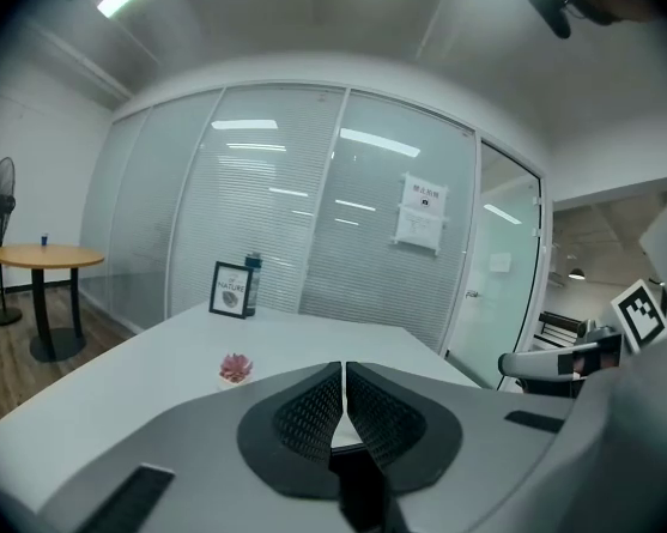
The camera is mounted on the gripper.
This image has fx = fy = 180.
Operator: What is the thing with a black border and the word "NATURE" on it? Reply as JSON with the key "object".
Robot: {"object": "picture frame"}
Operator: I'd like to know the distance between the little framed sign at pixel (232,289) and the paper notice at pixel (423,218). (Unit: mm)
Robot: 1163 mm
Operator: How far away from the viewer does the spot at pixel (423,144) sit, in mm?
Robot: 1101 mm
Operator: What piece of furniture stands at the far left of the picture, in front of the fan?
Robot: It is a round table with a wooden-looking top and a black base.
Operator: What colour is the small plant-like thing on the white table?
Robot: It is a pinkish red.
